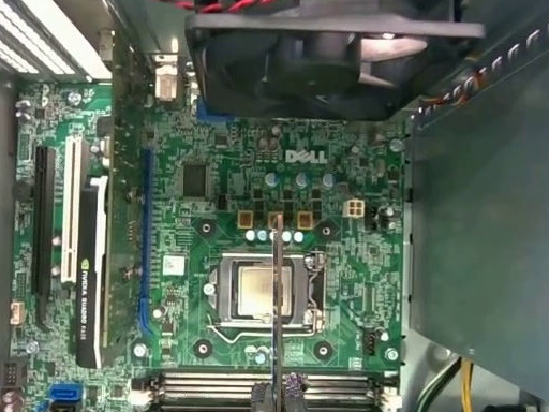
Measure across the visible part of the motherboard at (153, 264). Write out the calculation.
Real span ≈ 24.3 cm
Endpoints: (14, 257), (401, 277)
Span in the image = √((401 − 14)² + (277 − 257)²) = 388 px
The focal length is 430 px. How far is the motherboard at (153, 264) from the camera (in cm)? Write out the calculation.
Depth = focal length × real span / span in the image = 430 × 24.3 / 388 = 26.9 cm
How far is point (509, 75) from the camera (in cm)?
17.8
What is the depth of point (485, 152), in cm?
19.7
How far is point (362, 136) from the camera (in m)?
0.270
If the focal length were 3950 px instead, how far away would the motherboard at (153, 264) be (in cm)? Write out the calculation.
Depth = focal length × real span / span in the image = 3950 × 24.3 / 388 = 247.4 cm
